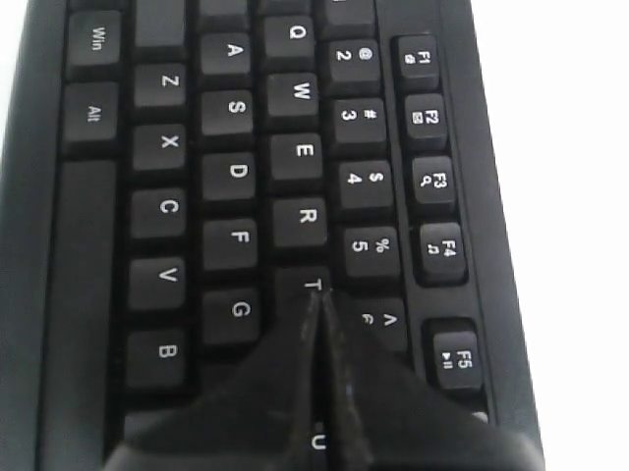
The camera is separated from the spot at pixel column 283, row 261 by 12.9 cm.
The spot at pixel column 57, row 100 has a depth from the camera of 14.2 cm.
The spot at pixel column 352, row 293 appears at a camera distance of 12.8 cm.
Weighing the spot at pixel column 137, row 425 against the spot at pixel column 136, row 96 for camera distance, the nearer is the spot at pixel column 137, row 425.
The depth at the spot at pixel column 394, row 193 is 13.5 cm.
As far as I can tell, the spot at pixel column 74, row 425 is 12.0 cm from the camera.
